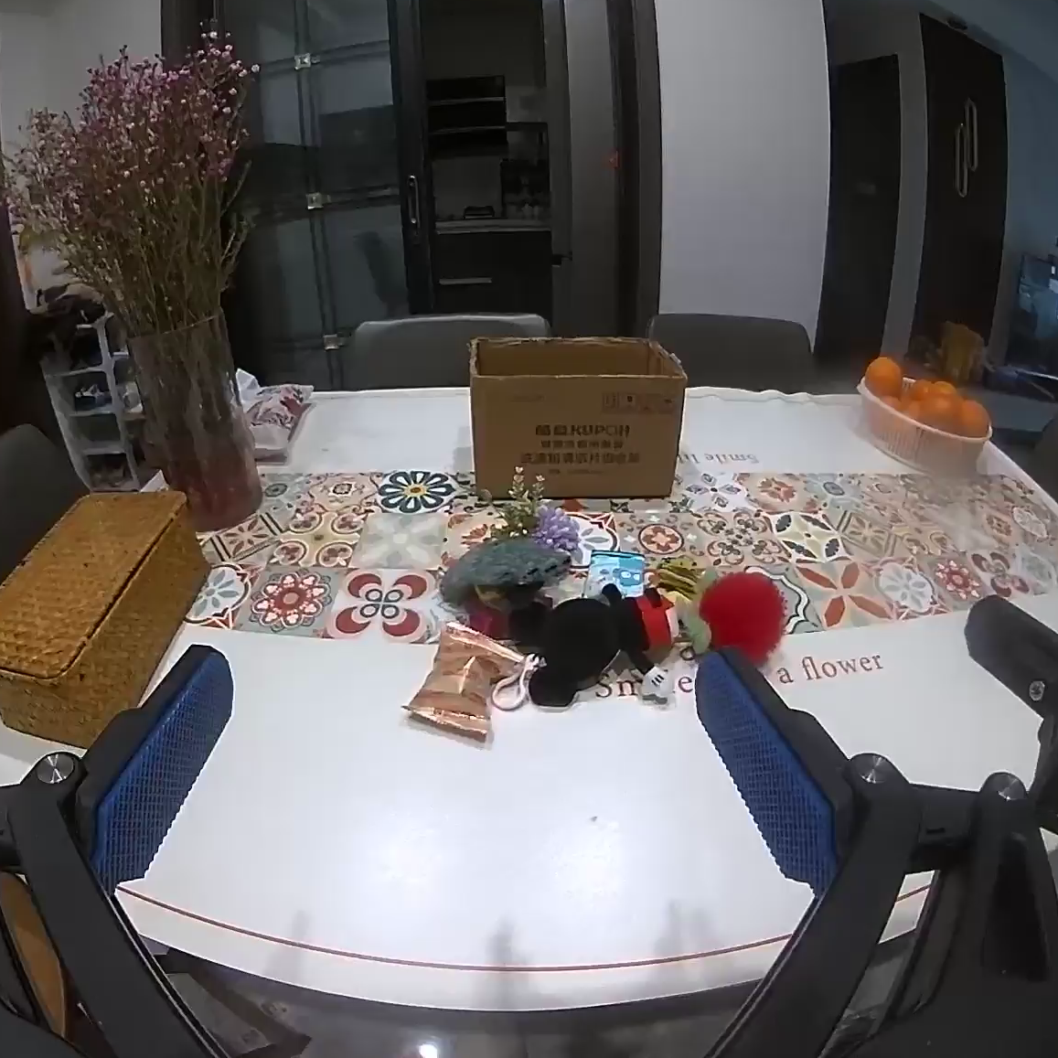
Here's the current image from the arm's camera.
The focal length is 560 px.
Turn the picture a quarter turn clockwise: would the patterned tile runner located at column 880, row 564 be below or above the purple yarn flower located at column 558, row 529?
a) above
b) below
b) below
Starting from the middle of the photo, should the arm slide right or left to touch the closed wicker basket located at column 81, row 600?
a) left
b) right
a) left
